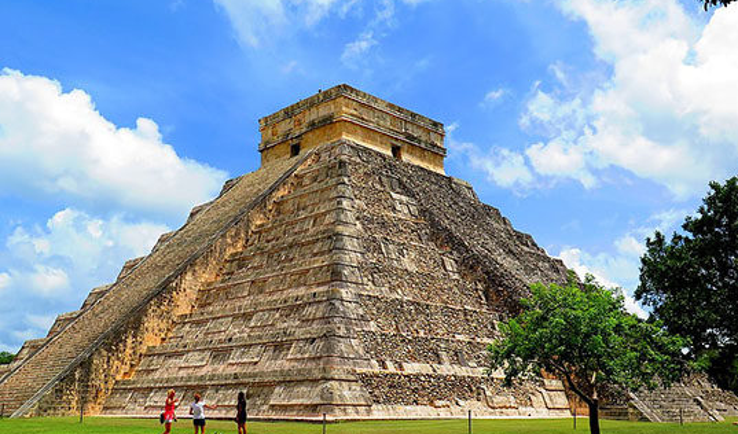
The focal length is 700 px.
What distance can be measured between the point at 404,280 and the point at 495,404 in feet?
14.1

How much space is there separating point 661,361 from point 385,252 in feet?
29.7

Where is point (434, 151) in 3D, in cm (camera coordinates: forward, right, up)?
(3210, 300, 297)

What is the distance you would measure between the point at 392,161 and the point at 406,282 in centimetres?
916

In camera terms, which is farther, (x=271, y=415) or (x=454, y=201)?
(x=454, y=201)

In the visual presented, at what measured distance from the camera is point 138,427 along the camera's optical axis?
1542cm

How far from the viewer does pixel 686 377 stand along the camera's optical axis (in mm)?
24599

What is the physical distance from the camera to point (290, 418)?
51.9 ft

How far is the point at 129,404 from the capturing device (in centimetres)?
1920

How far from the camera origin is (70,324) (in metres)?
24.0

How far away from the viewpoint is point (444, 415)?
1727cm

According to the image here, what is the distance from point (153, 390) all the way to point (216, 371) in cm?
207

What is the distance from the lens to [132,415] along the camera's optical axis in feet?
61.5

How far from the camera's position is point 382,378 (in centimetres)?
1685

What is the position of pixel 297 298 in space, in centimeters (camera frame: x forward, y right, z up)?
(1886, -192, -219)

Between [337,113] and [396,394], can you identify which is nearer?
[396,394]

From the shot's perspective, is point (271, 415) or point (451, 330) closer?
point (271, 415)

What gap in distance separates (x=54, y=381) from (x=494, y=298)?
1312 cm

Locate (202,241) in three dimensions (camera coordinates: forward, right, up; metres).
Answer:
(24.96, -5.91, -0.85)

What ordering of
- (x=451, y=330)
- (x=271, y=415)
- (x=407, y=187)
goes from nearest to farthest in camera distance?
(x=271, y=415), (x=451, y=330), (x=407, y=187)

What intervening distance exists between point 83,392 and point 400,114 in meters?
17.6

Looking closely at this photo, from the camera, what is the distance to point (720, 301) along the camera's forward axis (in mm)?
24980

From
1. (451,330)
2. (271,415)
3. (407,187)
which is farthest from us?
(407,187)
